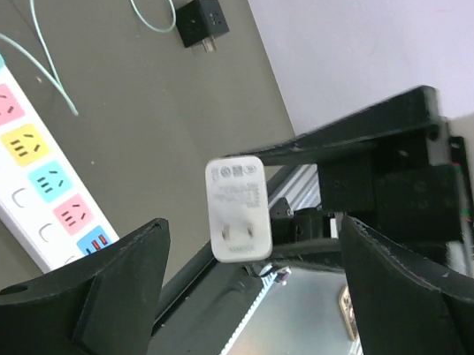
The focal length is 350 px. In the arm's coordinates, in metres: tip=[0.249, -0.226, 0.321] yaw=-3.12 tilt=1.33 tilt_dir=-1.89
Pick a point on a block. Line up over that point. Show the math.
Block: pixel (240, 207)
Spot straight below the gripper: (3, 255)
Error right in the picture: about 0.019 m
Error up in the picture: about 0.014 m
Picture right, in the arm's axes = (cos(yaw), sin(yaw)) = (cos(-3.12), sin(-3.12)) = (-1.000, -0.022)
Picture up, in the arm's axes = (-sin(yaw), cos(yaw)) = (0.022, -1.000)
Move = error right * picture right + error up * picture up = 0.019 * (-1.000, -0.022) + 0.014 * (0.022, -1.000) = (-0.019, -0.014) m
Goal = tip + move = (0.249, -0.226) + (-0.019, -0.014) = (0.230, -0.240) m
Distance to move = sqrt((-0.019)^2 + (-0.014)^2) = 0.024 m
Lined up to begin with (within 0.02 m)? 0.024 >= 0.02, so no
